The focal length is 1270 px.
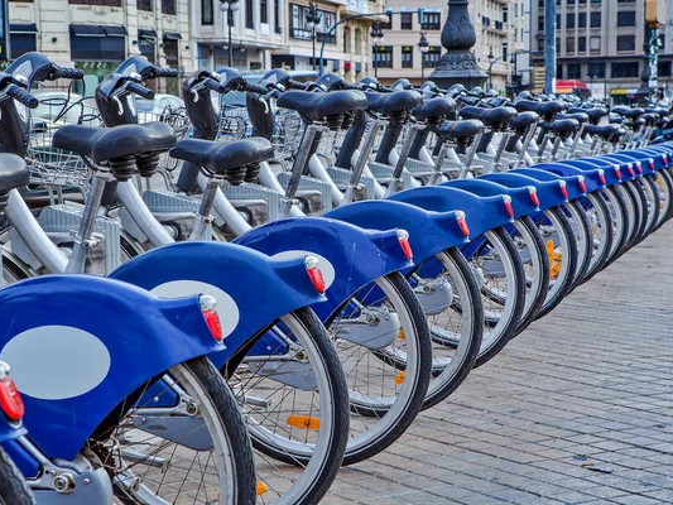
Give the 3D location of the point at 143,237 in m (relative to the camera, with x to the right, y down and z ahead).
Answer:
(-0.72, -0.05, 4.70)

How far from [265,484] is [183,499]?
25 centimetres

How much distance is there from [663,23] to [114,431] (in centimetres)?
1802

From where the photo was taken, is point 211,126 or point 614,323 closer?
point 211,126

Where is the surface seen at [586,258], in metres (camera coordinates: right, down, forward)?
(1.45, 0.03, 7.33)

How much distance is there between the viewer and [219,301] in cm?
340

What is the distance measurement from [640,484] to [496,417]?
1.00 metres

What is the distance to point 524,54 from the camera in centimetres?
2821

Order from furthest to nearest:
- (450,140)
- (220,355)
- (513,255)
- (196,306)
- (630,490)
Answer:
1. (450,140)
2. (513,255)
3. (630,490)
4. (220,355)
5. (196,306)

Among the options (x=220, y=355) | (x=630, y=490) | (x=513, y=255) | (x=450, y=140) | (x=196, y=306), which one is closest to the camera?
(x=196, y=306)

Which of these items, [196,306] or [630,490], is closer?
[196,306]

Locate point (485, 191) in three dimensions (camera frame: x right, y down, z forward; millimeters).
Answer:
(694, -285, 5903)

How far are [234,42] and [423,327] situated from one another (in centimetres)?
5017

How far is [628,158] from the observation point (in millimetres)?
9464

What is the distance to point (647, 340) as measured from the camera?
6.94 metres

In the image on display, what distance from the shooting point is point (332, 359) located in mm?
3424

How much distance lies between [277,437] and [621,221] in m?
5.22

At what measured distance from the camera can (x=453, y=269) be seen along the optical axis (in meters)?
4.77

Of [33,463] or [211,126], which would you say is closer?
[33,463]

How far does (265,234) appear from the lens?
13.4 feet

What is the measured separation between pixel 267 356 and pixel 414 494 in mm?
668

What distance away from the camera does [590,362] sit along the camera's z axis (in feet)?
20.6

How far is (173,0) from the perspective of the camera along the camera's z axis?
5002 cm
